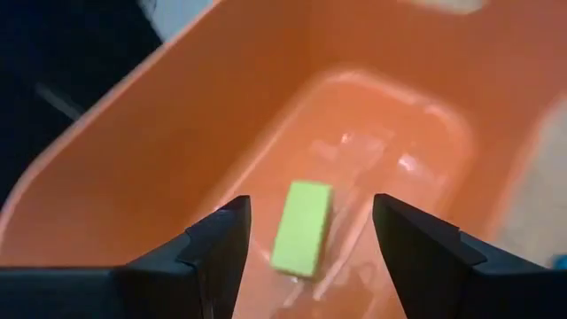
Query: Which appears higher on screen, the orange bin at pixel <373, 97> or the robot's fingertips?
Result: In the picture, the orange bin at pixel <373, 97> appears higher than the robot's fingertips.
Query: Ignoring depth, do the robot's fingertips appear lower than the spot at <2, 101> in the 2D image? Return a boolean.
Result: True.
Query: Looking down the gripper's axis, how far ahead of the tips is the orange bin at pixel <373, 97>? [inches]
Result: 6.7 in forward.
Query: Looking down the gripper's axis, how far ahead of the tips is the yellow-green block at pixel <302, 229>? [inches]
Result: 2.7 in forward.
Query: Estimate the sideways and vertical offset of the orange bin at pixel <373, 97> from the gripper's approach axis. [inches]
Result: It's 2.7 in to the right and 0.9 in up in the gripper's frame.
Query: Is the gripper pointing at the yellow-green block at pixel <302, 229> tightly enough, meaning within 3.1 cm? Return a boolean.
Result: False
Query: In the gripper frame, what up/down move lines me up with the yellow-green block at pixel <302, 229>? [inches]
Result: Move 2.1 in down.
